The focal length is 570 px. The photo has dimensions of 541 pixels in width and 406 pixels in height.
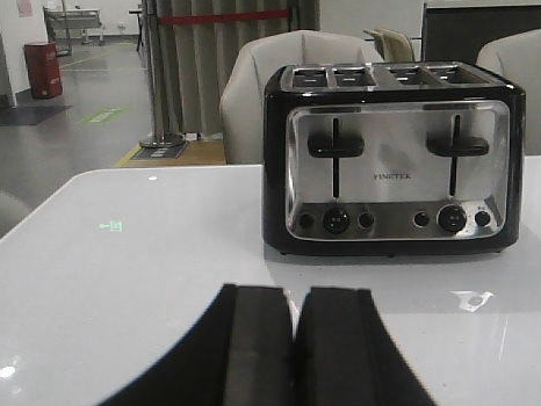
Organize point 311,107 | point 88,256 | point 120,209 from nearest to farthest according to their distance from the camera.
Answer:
point 311,107, point 88,256, point 120,209

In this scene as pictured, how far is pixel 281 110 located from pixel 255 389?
47.8cm

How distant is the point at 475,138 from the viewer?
0.539 meters

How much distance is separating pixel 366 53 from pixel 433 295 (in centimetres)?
113.8

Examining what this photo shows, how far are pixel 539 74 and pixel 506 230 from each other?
0.966 m

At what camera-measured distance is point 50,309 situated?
53.2 centimetres

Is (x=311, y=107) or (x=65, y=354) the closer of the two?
(x=65, y=354)

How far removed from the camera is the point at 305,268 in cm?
58.2

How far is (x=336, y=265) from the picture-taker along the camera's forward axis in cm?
58.7

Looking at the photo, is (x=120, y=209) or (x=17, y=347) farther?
(x=120, y=209)

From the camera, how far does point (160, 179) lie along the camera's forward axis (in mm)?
889

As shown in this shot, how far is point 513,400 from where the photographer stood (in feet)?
1.257

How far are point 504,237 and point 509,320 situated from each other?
0.386 ft

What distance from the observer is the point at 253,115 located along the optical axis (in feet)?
4.787

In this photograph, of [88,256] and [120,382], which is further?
[88,256]

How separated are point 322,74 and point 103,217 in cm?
33.2

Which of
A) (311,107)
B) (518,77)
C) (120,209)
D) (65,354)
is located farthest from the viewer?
(518,77)

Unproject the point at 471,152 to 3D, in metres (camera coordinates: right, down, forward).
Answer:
(0.187, -0.047, 0.522)

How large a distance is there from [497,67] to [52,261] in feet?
3.639

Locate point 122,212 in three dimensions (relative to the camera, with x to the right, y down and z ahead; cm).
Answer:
(-19.3, 1.3, 75.6)

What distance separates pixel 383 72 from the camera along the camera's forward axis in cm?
68.1

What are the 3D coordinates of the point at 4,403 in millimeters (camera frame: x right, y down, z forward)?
(-186, 140, 411)

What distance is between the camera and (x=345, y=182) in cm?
56.4
